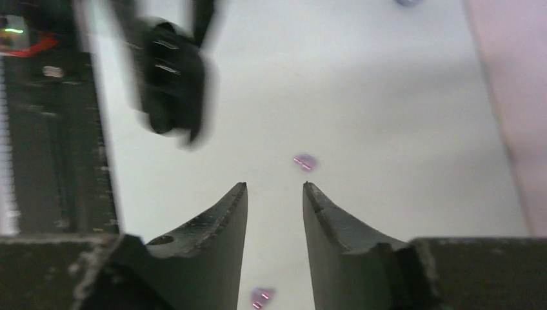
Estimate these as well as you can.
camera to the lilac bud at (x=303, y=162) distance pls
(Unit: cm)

46 centimeters.

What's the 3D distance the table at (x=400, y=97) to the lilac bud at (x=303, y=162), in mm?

227 millimeters.

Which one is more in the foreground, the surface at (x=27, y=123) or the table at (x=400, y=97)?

The surface at (x=27, y=123).

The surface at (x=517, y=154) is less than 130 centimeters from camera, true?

Yep.

